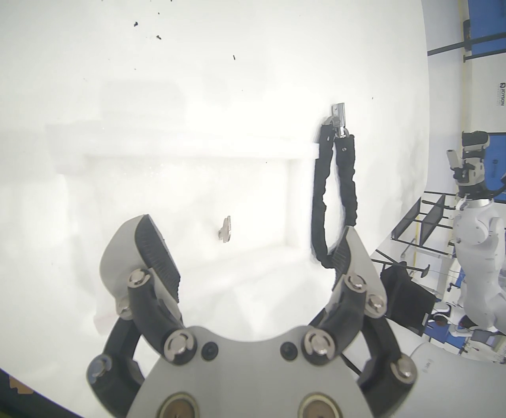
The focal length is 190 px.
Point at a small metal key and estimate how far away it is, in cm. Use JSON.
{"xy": [224, 235], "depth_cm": 21.7}
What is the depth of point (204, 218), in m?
0.20
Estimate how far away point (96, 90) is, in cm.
14.7
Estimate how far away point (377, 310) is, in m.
0.08
